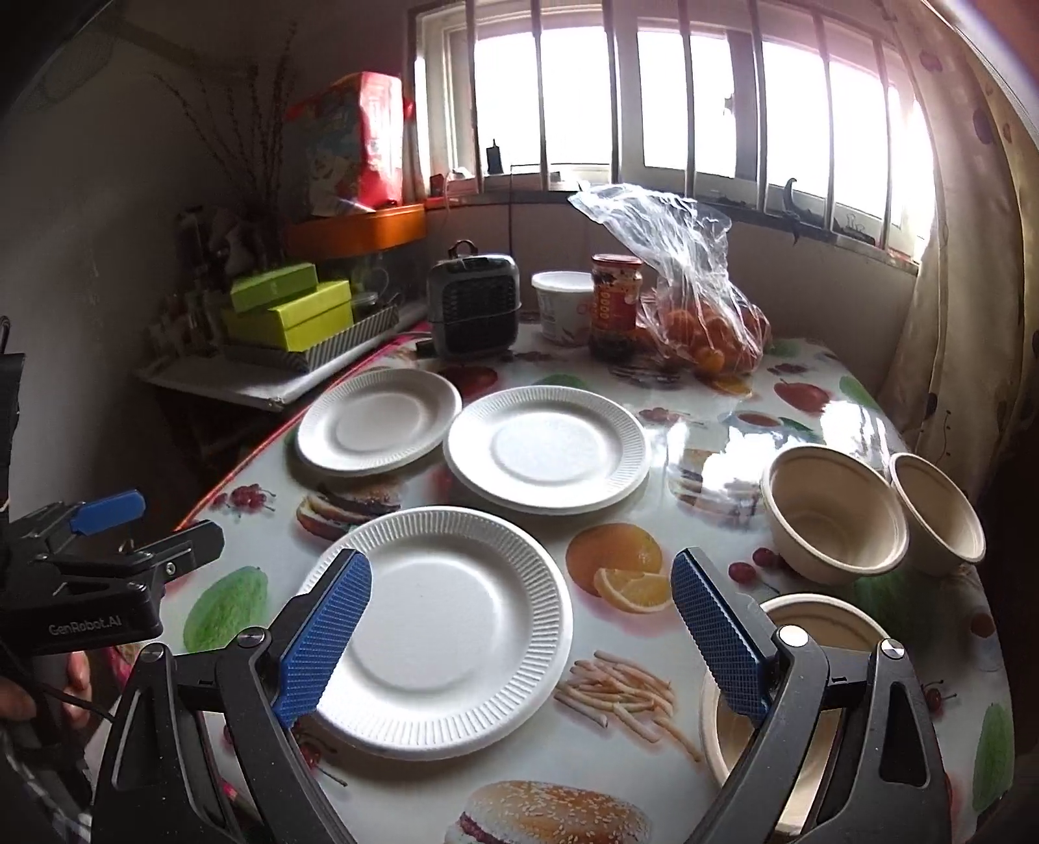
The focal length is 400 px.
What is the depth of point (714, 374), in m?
0.473
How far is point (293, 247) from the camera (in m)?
0.688
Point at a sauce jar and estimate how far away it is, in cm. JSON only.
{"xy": [615, 274], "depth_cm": 44.6}
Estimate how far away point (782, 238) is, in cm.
54.3
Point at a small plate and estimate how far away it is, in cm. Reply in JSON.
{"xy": [546, 449], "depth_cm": 34.8}
